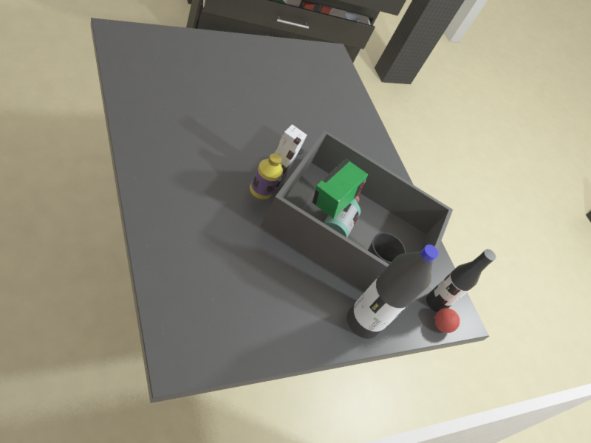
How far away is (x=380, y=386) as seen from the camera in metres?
2.05

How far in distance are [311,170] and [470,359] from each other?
1.21 meters

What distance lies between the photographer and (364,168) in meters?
1.50

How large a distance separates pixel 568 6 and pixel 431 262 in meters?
4.79

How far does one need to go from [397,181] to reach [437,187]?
1433 mm

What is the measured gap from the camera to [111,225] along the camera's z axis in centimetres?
206.7

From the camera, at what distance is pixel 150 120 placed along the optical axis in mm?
1456

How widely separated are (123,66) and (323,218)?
2.293 ft

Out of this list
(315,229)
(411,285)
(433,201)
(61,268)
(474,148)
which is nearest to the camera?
(411,285)

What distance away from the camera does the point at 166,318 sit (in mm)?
1151

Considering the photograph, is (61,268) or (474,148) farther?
(474,148)

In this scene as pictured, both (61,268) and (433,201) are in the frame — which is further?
(61,268)

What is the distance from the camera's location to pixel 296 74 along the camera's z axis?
1.79 m

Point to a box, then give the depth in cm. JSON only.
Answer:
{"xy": [289, 149], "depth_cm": 135.7}

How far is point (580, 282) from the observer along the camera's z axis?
2.78 m

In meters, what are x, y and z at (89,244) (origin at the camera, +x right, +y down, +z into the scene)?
(-0.738, 0.081, 1.994)

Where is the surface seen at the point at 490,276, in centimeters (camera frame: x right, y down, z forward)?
(90.9, 25.6, 258.7)

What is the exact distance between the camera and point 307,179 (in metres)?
1.52
